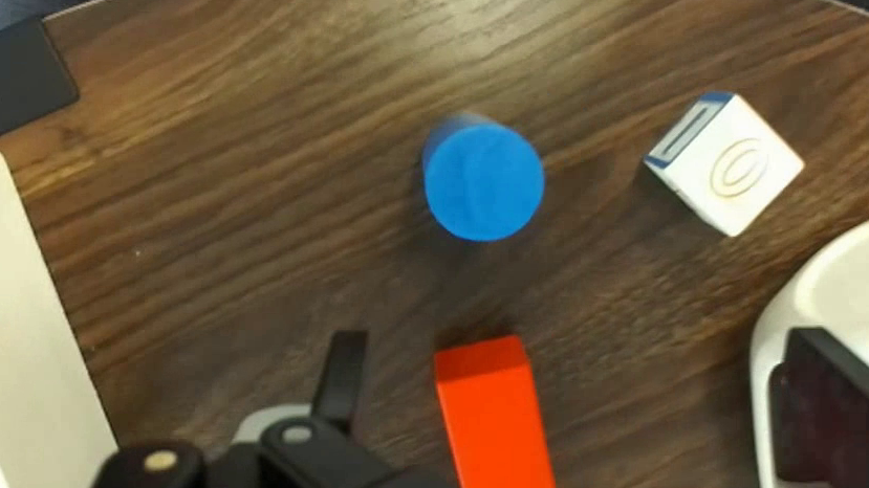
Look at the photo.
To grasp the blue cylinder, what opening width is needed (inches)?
1.3 inches
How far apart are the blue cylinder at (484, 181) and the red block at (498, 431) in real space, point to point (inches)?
3.5 inches
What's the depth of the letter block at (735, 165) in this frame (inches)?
8.8 inches
